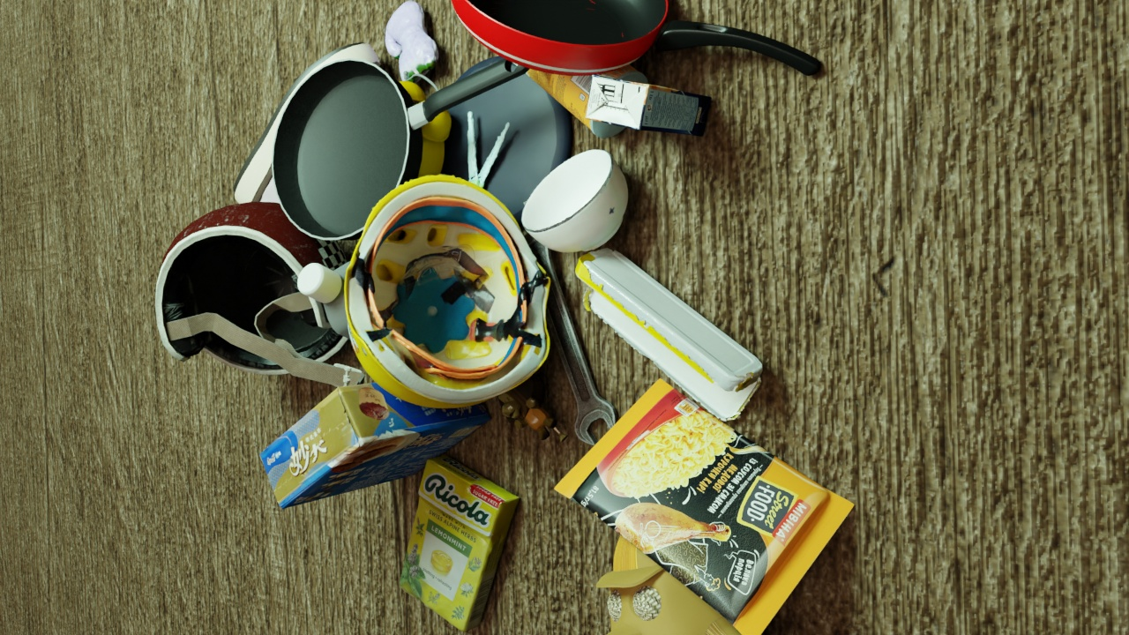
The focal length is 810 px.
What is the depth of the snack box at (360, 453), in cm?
91.3
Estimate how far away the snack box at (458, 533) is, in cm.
96.3
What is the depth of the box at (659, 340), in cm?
78.7
